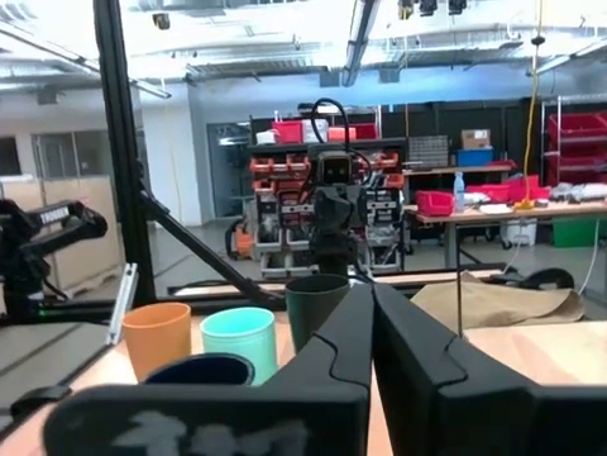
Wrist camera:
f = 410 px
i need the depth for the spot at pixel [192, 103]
Around 5.46 metres
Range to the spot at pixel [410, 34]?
Around 4.53 metres
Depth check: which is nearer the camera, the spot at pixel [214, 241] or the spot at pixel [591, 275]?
The spot at pixel [591, 275]
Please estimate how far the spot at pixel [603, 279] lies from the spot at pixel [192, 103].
Around 4.95 metres
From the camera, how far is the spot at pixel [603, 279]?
Around 3.01 metres
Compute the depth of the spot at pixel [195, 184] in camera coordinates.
Around 5.46 metres
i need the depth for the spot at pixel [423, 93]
Around 4.96 metres
